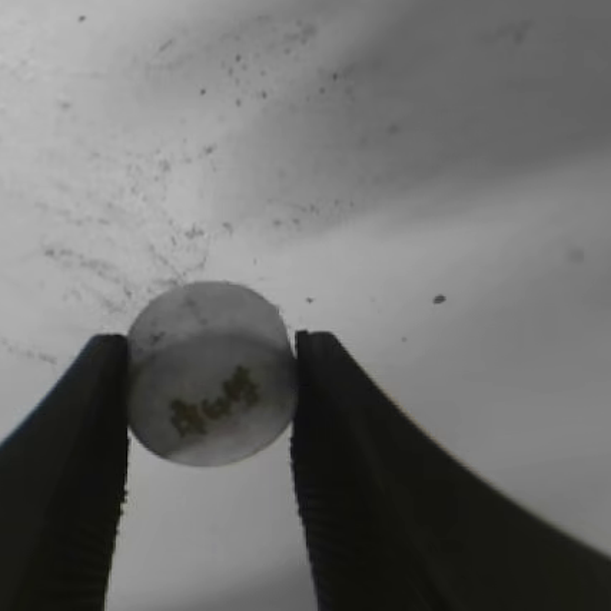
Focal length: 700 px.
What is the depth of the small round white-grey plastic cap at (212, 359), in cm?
11.7
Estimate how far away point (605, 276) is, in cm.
15.3
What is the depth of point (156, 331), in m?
0.114
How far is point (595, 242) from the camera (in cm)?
15.0
